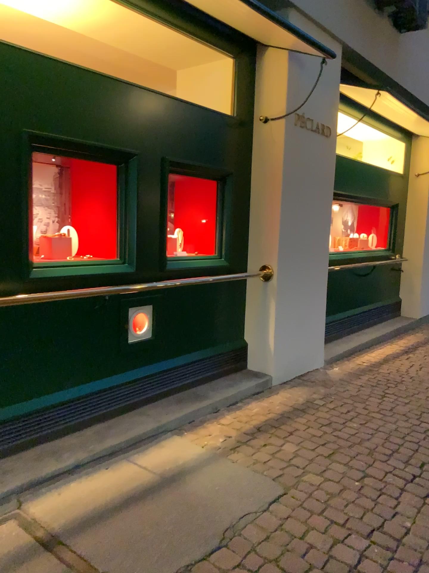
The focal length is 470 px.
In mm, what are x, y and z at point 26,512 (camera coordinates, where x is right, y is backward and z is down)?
(-845, -2121, 1049)

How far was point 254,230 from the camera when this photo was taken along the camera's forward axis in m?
4.16

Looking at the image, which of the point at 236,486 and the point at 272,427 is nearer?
the point at 236,486

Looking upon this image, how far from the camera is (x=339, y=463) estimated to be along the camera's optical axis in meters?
2.79

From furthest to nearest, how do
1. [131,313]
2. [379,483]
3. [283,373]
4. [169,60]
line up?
[283,373], [169,60], [131,313], [379,483]

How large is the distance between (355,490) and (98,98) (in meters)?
2.66

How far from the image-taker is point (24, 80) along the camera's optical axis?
95.1 inches

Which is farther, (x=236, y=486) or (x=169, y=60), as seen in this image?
(x=169, y=60)

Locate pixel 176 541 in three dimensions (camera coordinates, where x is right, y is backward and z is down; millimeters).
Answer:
(-158, -1999, 1112)

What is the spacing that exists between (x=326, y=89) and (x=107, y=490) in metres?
3.86

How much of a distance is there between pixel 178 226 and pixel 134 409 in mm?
1650

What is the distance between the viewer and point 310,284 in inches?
180

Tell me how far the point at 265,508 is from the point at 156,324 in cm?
152

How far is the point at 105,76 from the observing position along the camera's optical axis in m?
2.93

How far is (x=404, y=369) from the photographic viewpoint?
480 centimetres

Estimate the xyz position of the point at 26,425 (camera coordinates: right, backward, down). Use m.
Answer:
(-1.04, -2.62, 0.81)

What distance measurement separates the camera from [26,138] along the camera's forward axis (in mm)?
2469

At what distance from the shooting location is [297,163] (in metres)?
4.21

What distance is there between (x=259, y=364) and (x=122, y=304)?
159 cm

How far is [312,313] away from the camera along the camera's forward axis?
4.67 meters

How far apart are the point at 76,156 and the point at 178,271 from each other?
1.18 m

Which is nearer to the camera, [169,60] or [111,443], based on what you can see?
[111,443]

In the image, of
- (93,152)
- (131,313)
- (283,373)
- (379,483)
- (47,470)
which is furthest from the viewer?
(283,373)
